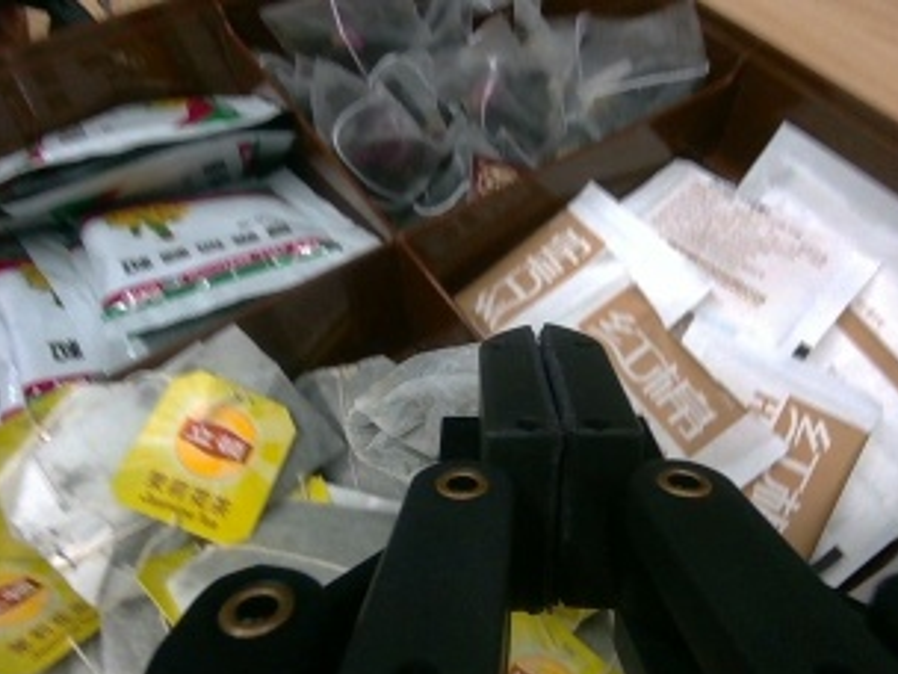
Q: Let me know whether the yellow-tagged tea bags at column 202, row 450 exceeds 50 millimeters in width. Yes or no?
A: No.
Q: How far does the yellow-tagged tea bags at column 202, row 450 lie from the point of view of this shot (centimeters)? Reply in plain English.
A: The yellow-tagged tea bags at column 202, row 450 sits 13.0 centimeters from the camera.
